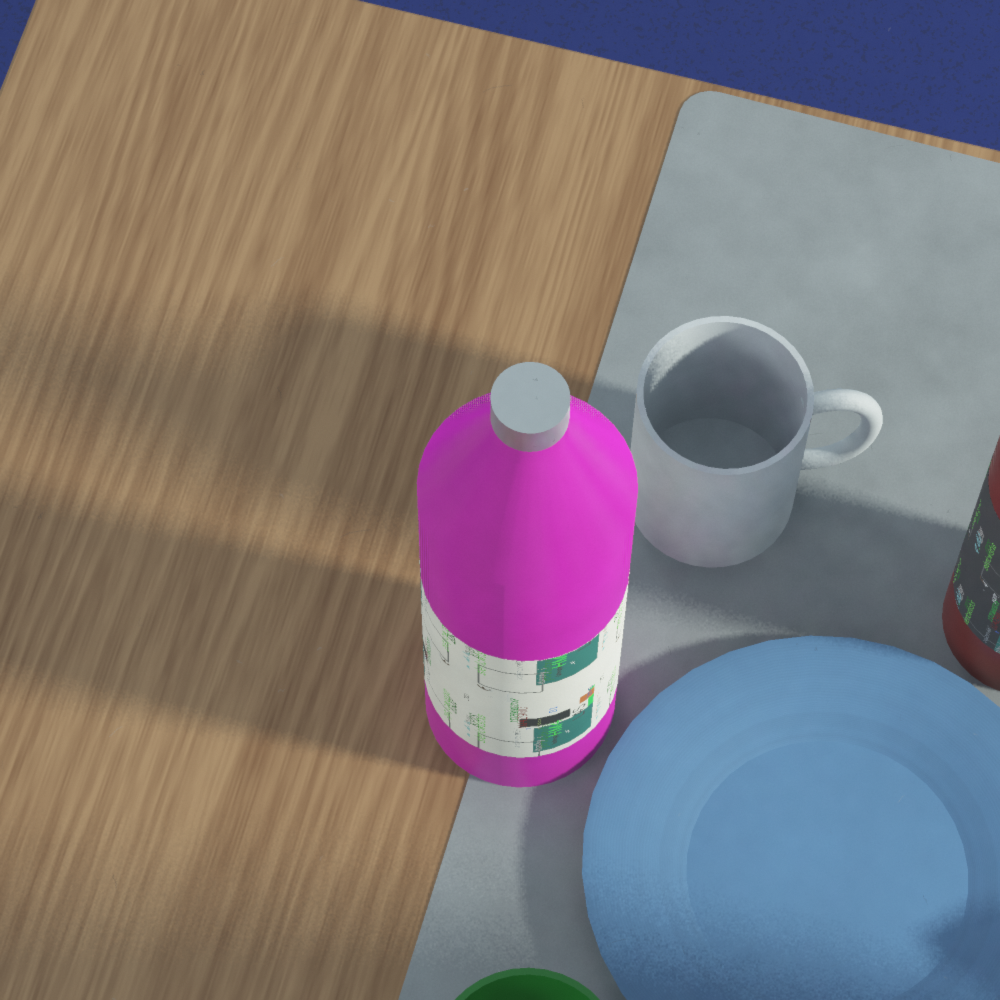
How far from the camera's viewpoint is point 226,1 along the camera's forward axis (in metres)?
1.645

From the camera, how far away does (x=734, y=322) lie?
145.2cm

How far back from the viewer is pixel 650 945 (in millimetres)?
1424

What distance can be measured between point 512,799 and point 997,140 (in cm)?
121.1

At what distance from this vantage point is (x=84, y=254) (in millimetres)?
1583

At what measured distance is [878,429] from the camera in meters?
1.481

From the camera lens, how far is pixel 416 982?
142.9 cm

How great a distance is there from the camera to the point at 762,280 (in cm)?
157.8

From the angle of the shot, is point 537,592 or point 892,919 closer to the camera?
point 537,592

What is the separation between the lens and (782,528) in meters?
1.516

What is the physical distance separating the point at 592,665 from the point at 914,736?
7.48 inches

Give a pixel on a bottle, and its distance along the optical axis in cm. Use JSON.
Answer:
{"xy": [524, 577], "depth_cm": 125.3}

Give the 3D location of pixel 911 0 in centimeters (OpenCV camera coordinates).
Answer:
(33.2, -40.3, 258.6)

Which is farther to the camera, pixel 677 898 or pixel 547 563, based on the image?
pixel 677 898

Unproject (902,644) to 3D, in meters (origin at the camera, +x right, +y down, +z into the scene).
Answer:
(0.188, 0.067, 1.498)

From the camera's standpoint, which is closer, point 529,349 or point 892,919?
point 892,919

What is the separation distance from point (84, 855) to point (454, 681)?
0.202 metres

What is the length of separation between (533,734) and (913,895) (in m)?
0.191
